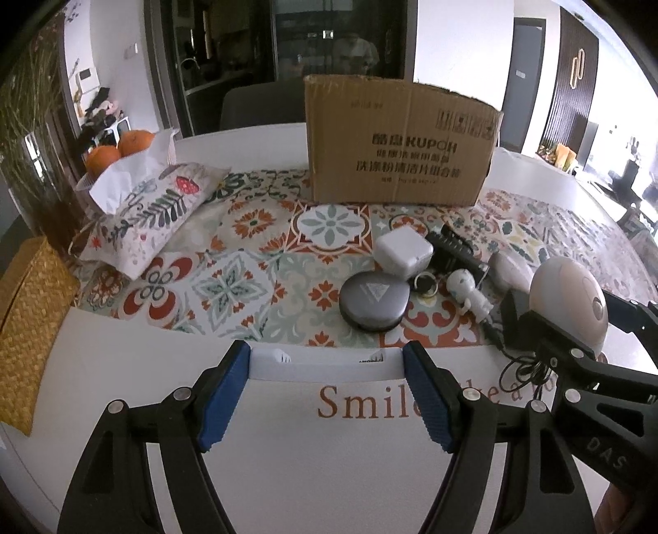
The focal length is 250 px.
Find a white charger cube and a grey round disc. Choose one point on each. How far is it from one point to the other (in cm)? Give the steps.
White charger cube: pixel (403, 253), depth ≈ 21.7 cm
Grey round disc: pixel (373, 299), depth ≈ 18.7 cm
Difference in the image plane ≈ 5.0 cm
Depth difference = 21.7 − 18.7 = 3.0 cm
Distance = √(difference in the image plane² + depth difference²) = √(5.0² + 3.0²) = 5.8 cm
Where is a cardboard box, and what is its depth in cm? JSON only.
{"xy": [382, 139], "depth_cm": 24.1}
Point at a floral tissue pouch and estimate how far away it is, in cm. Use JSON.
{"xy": [126, 240], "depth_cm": 20.7}
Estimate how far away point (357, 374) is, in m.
0.109
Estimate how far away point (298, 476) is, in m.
0.131
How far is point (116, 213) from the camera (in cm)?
21.7
